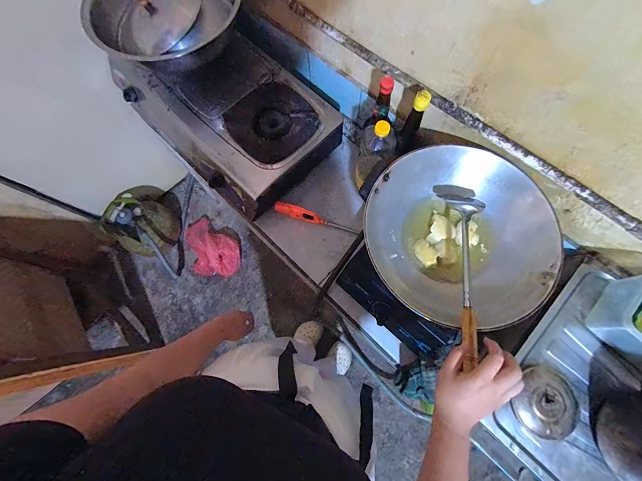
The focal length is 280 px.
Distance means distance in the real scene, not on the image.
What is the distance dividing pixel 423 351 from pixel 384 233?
28.5 cm

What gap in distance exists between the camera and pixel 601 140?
1.540 feet

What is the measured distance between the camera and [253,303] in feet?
4.403

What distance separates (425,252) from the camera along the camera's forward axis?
2.062 feet

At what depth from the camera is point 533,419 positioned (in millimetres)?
527

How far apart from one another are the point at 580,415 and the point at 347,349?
818 millimetres

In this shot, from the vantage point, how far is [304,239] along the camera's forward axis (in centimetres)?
80.8

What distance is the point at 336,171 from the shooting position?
0.838m

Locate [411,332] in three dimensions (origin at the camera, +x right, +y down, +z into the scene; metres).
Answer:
(0.210, 0.214, 0.660)

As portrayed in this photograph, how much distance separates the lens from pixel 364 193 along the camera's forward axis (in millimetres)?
588

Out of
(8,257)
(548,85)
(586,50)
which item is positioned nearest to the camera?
(586,50)

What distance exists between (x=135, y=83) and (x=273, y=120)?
0.448 meters

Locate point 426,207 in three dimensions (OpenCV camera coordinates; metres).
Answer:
(0.247, -0.078, 0.666)

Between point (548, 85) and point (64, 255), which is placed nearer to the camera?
point (548, 85)

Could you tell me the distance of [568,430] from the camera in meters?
0.524

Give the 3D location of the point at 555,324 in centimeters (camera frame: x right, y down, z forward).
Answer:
(48.0, 17.2, 58.2)

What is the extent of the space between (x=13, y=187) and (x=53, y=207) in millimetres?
121

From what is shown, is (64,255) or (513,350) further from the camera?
(64,255)

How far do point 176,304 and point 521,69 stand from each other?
4.741 feet

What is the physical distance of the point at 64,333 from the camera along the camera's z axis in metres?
0.899

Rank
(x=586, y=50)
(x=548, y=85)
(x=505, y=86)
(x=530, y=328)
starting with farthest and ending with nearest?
(x=530, y=328)
(x=505, y=86)
(x=548, y=85)
(x=586, y=50)

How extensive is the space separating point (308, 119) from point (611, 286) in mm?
787

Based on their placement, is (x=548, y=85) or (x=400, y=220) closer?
(x=548, y=85)
